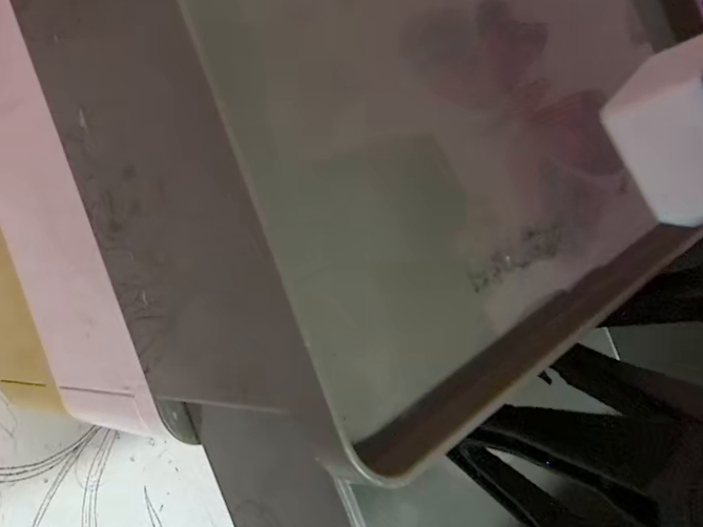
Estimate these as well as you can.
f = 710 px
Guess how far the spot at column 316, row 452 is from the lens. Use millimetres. ~153 millimetres
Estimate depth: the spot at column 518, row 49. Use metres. ~0.213 metres
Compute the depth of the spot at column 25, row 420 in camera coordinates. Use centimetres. ~30.3 centimetres
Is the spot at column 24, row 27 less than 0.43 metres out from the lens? yes
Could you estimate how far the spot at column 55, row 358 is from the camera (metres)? ~0.236 metres
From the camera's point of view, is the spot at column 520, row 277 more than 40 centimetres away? no
